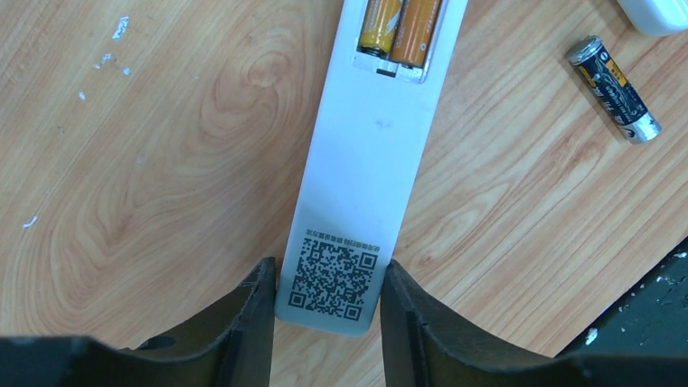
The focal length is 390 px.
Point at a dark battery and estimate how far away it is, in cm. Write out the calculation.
Pixel: (589, 56)
Edges: (579, 42), (651, 139)
Size in pixels = √((651 − 579)² + (139 − 42)²) = 121 px
True size ≈ 4.3 cm
Depth = focal length × true size / size in pixels = 390 × 4.3 / 121 = 13.9 cm
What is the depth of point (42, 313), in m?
0.154
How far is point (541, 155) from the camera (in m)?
0.146
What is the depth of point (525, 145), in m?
0.145
